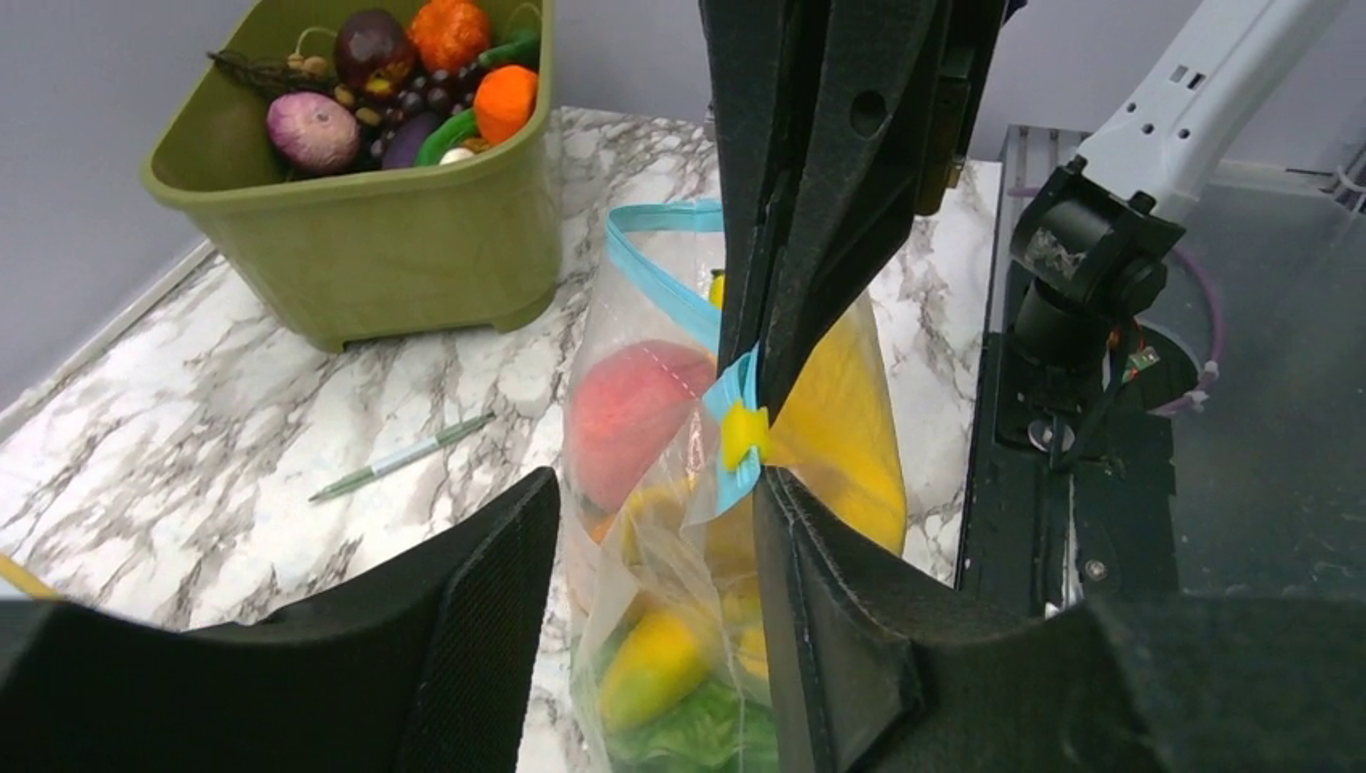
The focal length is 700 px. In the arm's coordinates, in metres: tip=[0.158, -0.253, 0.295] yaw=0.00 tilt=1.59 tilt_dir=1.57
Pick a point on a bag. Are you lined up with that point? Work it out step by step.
Bag: at (670, 661)
Going straight down, the gripper lands at: (680, 627)
Gap right in the image ≈ -0.003 m
Gap up in the image ≈ -0.006 m
Image right, in the arm's axes = (cos(yaw), sin(yaw)) = (cos(0.00), sin(0.00)) = (1.000, 0.000)
Image up, in the arm's axes = (-sin(yaw), cos(yaw)) = (0.000, 1.000)
Move = gap right × image right + gap up × image up = -0.003 × (1.000, 0.000) + (-0.006) × (0.000, 1.000) = (-0.003, -0.006) m
Target = tip + move = (0.158, -0.253) + (-0.003, -0.006) = (0.155, -0.259) m
Length of the move = √((-0.003)² + (-0.006)²) = 0.007 m
Lined up (within 0.02 m)? 0.007 < 0.02, so yes
